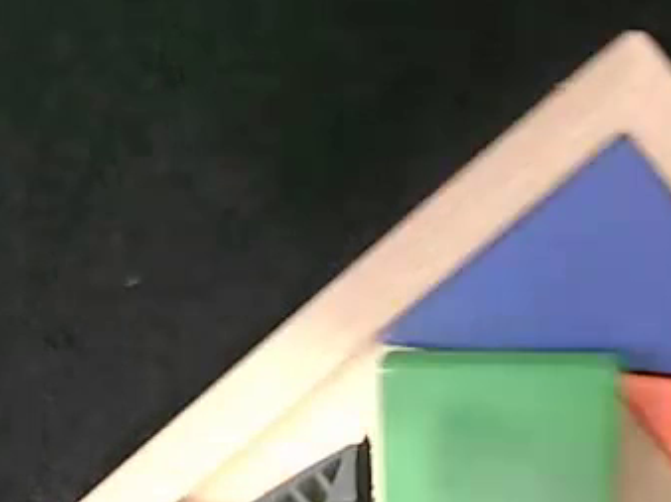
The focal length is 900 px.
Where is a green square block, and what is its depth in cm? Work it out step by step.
Pixel: (503, 441)
Edges: (386, 469), (614, 472)
Size in the image = √((614 - 386)² + (472 - 469)²) = 228 px
Real size ≈ 3.5 cm
Depth = focal length · real size / size in the image = 900 · 3.5 / 228 = 13.8 cm
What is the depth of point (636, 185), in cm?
13.5
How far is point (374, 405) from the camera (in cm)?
14.7
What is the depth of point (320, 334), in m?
0.14
